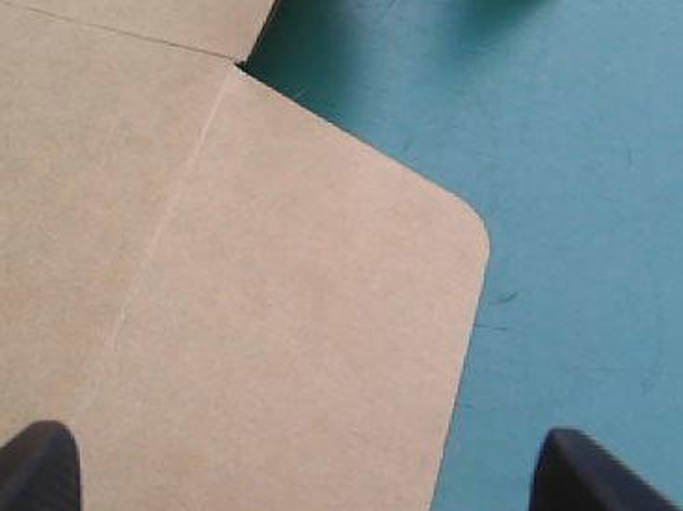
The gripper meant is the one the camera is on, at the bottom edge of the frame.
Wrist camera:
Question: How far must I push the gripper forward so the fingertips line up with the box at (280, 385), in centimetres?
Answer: 13 centimetres.

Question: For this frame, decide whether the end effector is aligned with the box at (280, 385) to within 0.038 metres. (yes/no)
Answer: No.

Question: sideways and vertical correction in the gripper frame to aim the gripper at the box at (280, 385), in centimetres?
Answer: Left: 1 centimetre, down: 6 centimetres.

